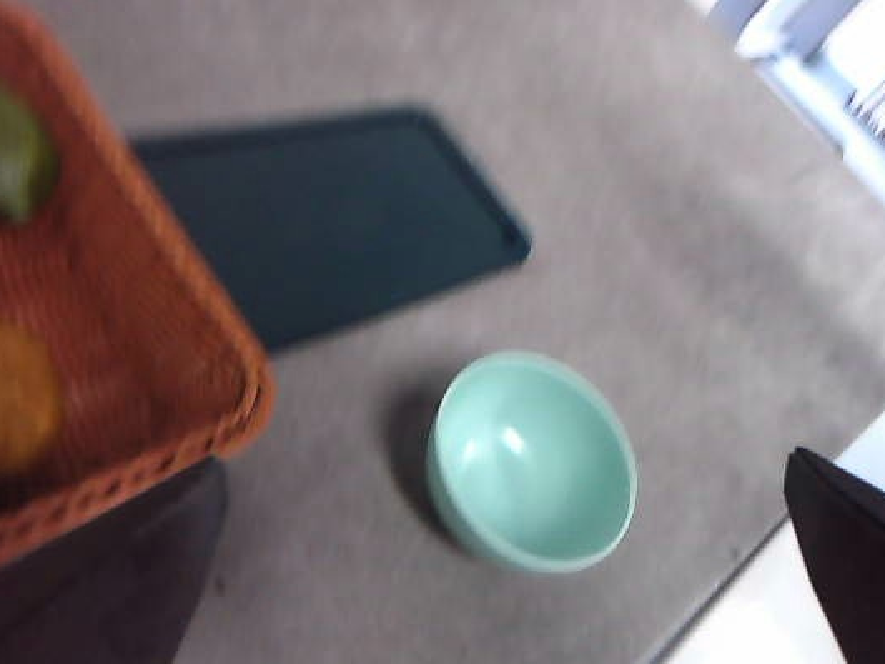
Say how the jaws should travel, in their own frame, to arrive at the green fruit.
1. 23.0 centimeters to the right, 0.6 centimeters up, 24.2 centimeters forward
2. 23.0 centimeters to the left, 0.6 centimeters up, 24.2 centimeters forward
2
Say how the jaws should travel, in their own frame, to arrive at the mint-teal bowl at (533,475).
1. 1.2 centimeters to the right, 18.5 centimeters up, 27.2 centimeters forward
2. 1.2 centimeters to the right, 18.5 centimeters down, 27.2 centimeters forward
2
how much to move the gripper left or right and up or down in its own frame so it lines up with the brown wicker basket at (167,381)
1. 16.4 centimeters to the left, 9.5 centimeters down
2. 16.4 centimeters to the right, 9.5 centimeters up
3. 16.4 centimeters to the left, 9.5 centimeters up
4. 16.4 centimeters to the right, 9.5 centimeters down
1
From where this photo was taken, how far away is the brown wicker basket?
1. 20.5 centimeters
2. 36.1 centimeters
2
